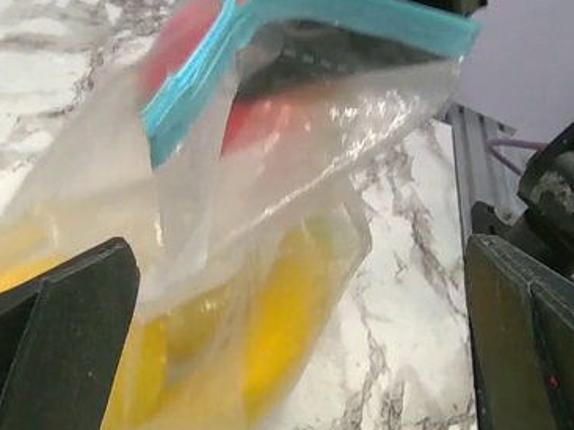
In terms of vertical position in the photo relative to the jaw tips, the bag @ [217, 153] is further up.
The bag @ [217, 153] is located 66 mm from the end effector's fingertips.
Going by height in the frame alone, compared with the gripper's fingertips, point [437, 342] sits lower.
